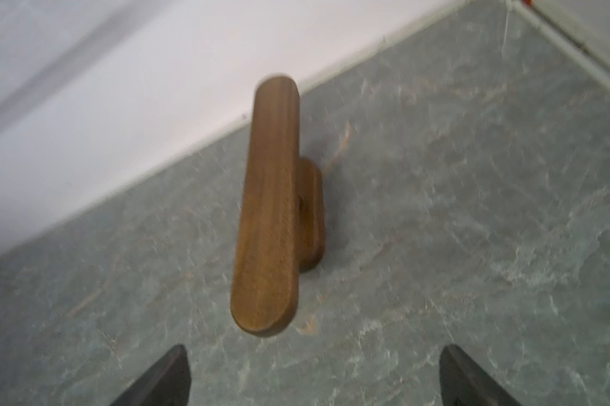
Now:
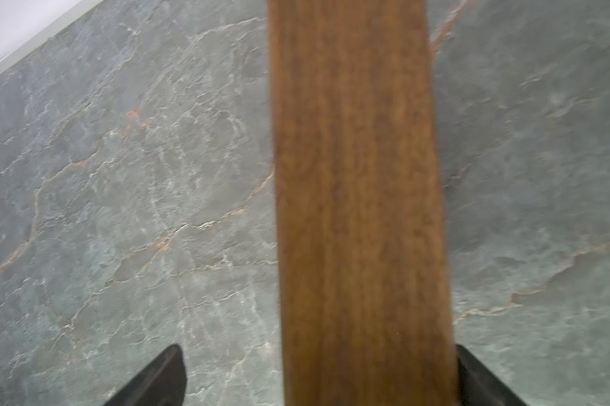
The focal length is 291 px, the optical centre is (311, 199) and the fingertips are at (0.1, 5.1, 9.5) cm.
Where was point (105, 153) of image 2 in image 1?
[167, 229]
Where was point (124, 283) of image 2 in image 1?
[160, 302]
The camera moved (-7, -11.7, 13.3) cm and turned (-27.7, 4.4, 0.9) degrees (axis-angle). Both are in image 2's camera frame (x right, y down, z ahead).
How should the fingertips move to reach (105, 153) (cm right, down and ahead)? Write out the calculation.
In image 1: (167, 229)
Lens distortion: small, but non-square pixels can throw off triangulation
Depth ≈ 24.2 cm
Right of the camera ≈ -17.2 cm
Down from the camera ≈ -3.6 cm
Offset = (right, down, depth) − fingertips = (-17.2, -3.6, 24.2) − (0.1, 5.1, 9.5) = (-17.3, -8.7, 14.7) cm
Between the fingers? no
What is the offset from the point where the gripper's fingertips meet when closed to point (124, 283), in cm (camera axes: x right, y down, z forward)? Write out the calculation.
In image 1: (160, 302)
Lens distortion: small
Without the rotation = (160, 302) rotated by (27.7, -4.4, -0.9) degrees = (139, 161)
Parallax in y = 161 − 283 = -122 px
Pixels from centre = 161 − 199 = -38 px
Depth = (focal length × move down − pixels from centre × move ahead) ÷ parallax = (291 × (-11.7) − (-38) × 13.3) ÷ (-122) = (-3404.7 − (-505.4)) ÷ (-122) = -2899.3 ÷ (-122) = 23.8 cm
Right of the camera ≈ -15.4 cm
Down from the camera ≈ 6.5 cm
Offset = (right, down, depth) − fingertips = (-15.4, 6.5, 23.8) − (0.1, 5.1, 9.5) = (-15.5, 1.4, 14.3) cm
Between the fingers? no
